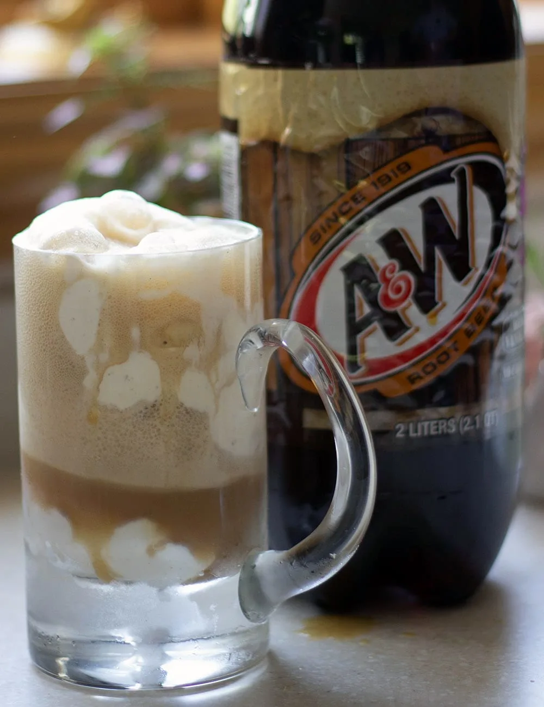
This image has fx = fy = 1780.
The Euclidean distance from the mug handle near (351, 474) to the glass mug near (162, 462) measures 58 mm.
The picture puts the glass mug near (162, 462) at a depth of 542 mm.
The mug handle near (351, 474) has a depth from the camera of 543 mm.
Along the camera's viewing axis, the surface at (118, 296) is 532 mm out.
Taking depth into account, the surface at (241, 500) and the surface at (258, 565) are 21 mm apart.
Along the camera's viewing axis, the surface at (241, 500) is 562 mm out.
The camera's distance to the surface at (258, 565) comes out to 560 mm.
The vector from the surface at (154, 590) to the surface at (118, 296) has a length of 92 mm.
